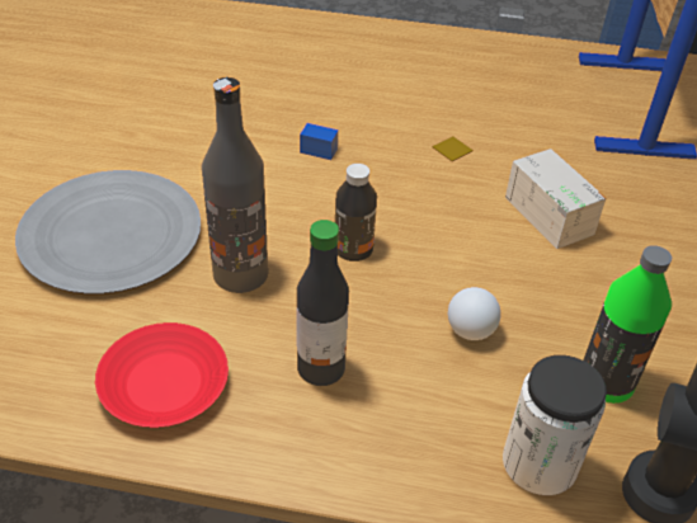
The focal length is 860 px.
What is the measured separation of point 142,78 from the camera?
4.937 ft

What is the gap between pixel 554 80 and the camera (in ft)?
5.069

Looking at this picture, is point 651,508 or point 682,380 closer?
point 651,508

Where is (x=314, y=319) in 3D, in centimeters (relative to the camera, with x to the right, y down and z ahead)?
(-3.9, 6.5, 95.5)

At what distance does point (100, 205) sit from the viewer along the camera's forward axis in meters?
1.254

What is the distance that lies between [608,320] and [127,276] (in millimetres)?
616

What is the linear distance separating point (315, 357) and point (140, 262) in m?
0.320

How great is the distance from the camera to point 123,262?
1172mm

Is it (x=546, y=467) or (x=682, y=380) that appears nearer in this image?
(x=546, y=467)

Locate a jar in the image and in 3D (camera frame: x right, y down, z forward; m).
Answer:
[554,424], at (0.204, 0.162, 0.853)

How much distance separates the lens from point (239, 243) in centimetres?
108.0

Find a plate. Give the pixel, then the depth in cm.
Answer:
(161, 375), 103.6 cm

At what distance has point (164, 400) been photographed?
1.010 m

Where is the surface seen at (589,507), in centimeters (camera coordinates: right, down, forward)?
(26.3, 26.8, 93.6)

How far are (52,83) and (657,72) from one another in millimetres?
1083

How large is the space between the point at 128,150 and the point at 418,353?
59.4 centimetres

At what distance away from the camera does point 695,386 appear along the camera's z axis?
816 millimetres

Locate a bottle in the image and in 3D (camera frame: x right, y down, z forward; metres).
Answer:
[321,310], at (-0.030, 0.054, 0.943)

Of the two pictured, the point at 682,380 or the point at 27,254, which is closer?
the point at 682,380

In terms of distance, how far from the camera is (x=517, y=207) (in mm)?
1284
